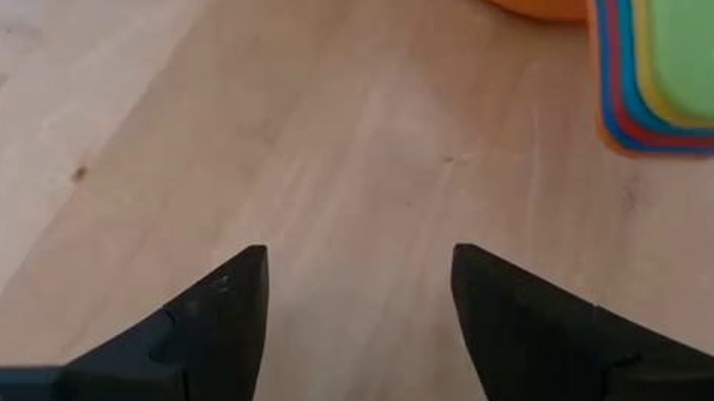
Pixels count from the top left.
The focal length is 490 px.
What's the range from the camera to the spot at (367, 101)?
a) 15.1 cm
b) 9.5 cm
a
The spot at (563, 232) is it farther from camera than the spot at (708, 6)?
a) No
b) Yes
b
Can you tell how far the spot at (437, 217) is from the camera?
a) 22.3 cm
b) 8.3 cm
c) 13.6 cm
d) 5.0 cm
c
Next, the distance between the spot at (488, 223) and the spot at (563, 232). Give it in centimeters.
1.9 cm
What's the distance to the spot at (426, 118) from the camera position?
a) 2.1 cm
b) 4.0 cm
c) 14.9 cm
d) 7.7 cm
c
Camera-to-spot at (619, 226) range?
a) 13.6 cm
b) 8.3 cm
a
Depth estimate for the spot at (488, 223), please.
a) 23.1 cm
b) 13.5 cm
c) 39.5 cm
b
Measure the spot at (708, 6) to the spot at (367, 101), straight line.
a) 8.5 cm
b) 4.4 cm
a
